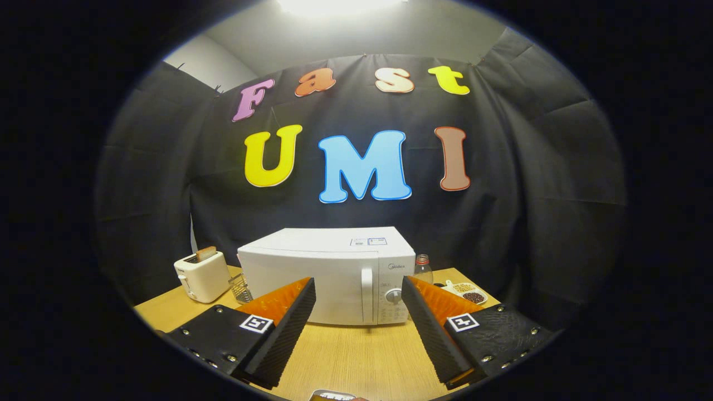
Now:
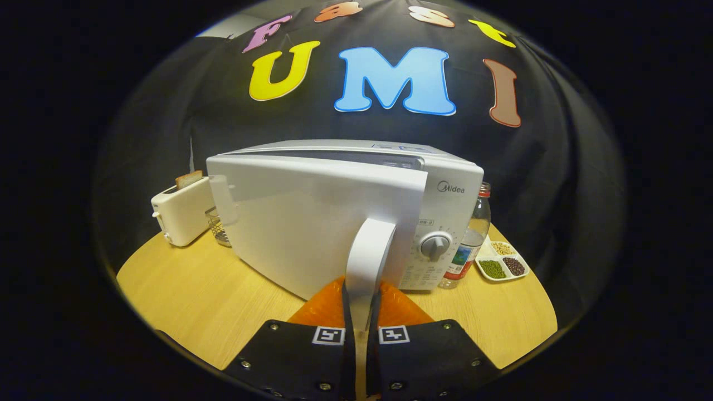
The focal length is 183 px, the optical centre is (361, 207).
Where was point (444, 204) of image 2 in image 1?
[394, 274]
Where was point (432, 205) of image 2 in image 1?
[387, 276]
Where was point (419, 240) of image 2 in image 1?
[384, 294]
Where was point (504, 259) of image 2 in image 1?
[465, 295]
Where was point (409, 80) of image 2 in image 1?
[374, 170]
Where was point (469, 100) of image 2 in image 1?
[423, 176]
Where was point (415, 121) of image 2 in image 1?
[382, 206]
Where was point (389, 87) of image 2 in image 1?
[360, 179]
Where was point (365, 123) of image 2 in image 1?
[344, 211]
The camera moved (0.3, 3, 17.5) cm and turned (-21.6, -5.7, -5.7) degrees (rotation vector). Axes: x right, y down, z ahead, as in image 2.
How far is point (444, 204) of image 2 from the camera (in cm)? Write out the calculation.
In image 1: (394, 274)
Lens distortion: too large to triangulate
Estimated depth ~ 17.5 cm
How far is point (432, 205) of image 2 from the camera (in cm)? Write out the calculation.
In image 1: (387, 276)
Lens distortion: too large to triangulate
Estimated depth ~ 17.8 cm
